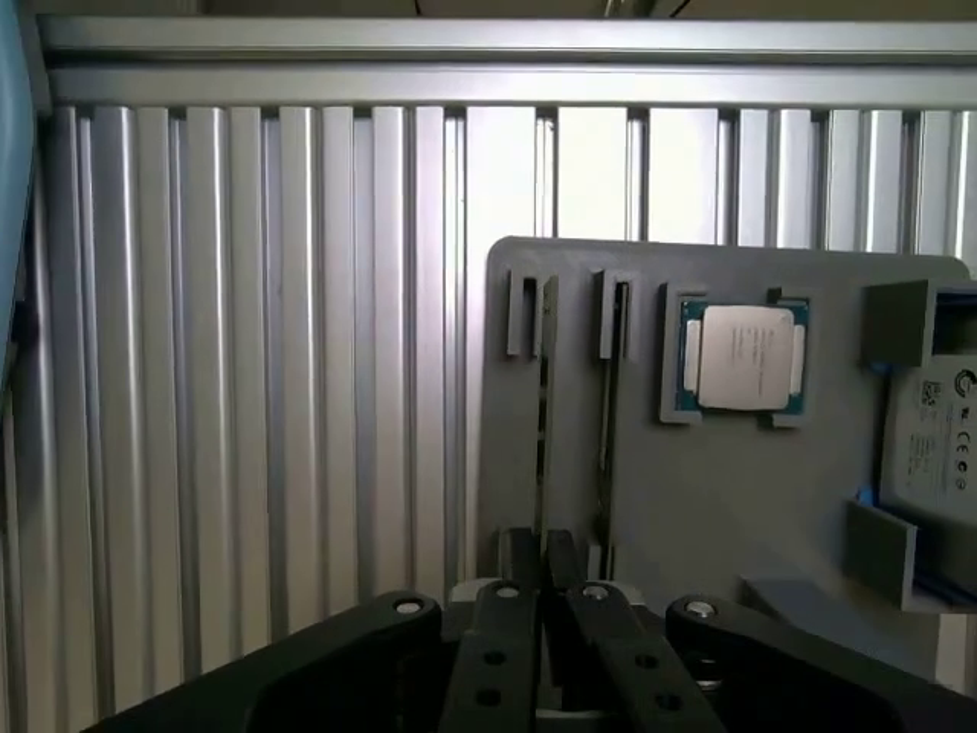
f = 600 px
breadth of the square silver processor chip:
0.040 m
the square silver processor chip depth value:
0.239 m
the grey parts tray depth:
0.256 m
